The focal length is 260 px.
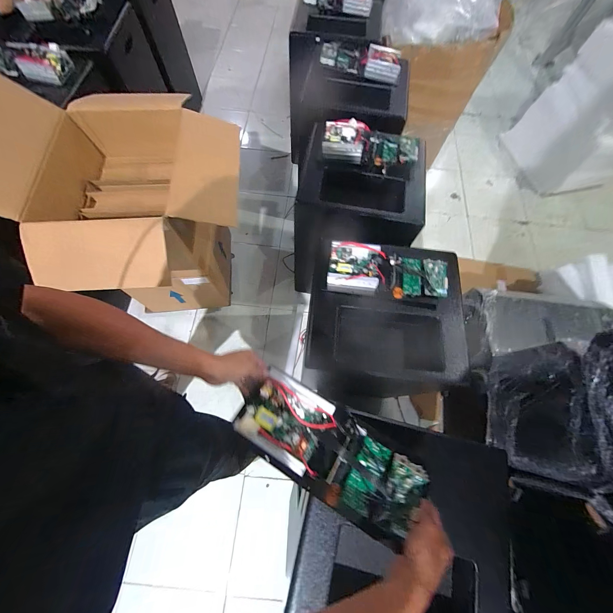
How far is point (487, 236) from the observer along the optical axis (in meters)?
1.677

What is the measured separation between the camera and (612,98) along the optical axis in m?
1.333

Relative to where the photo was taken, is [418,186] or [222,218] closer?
[222,218]

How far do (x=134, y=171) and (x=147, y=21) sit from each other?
1026 mm

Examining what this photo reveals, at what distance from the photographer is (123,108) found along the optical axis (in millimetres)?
904

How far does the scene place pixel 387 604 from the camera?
0.984 feet

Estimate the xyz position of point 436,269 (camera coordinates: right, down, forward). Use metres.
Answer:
(0.355, -0.102, 0.713)

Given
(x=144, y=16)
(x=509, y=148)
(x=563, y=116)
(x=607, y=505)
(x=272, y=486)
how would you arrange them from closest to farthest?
(x=607, y=505)
(x=272, y=486)
(x=144, y=16)
(x=563, y=116)
(x=509, y=148)

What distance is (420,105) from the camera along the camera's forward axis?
4.746ft

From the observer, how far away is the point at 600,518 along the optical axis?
582mm

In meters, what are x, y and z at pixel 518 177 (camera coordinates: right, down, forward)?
(1.415, -0.863, 1.748)

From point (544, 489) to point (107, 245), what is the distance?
1.372 m

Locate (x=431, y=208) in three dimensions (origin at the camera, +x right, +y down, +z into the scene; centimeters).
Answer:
(81.1, -63.4, 169.1)

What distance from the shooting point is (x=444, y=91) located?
1374 mm

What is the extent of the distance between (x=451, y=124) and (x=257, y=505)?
2254mm

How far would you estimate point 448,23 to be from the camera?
1.163m

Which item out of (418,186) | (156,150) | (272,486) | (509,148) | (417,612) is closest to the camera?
(417,612)

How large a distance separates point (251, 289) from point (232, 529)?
1.119m

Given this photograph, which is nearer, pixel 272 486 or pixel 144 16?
pixel 272 486

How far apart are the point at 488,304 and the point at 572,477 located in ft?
2.077

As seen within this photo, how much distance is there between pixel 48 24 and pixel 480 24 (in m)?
1.826

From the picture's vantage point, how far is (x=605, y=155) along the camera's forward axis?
142.1 cm

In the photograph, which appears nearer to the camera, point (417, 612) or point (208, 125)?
point (417, 612)
